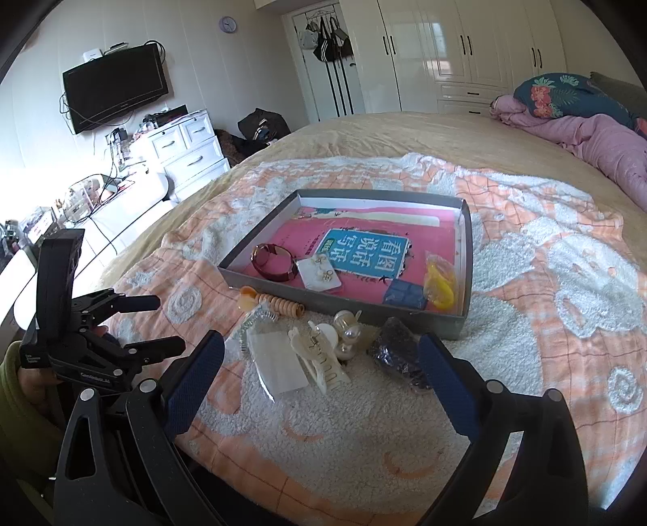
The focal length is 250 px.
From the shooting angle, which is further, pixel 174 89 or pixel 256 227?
pixel 174 89

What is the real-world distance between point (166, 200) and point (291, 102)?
2.333m

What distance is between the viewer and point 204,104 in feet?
5.288

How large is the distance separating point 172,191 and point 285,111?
2069 mm

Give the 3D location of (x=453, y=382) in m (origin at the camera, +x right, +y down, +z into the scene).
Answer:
(0.048, 0.042, 0.073)

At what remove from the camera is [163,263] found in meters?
0.430

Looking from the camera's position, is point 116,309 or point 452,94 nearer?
point 116,309

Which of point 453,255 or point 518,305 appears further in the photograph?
point 453,255

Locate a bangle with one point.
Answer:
(273,261)

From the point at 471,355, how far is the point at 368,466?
132 millimetres

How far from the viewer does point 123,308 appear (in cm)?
20.5

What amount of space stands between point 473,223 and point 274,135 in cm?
217.6

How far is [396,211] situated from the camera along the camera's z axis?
387 mm

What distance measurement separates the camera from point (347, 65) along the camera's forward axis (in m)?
2.404

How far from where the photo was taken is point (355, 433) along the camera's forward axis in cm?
15.9

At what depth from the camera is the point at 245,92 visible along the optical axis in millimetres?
1995

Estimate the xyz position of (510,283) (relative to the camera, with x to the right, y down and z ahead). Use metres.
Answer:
(0.223, 0.019, 0.229)

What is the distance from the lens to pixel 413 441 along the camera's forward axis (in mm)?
142
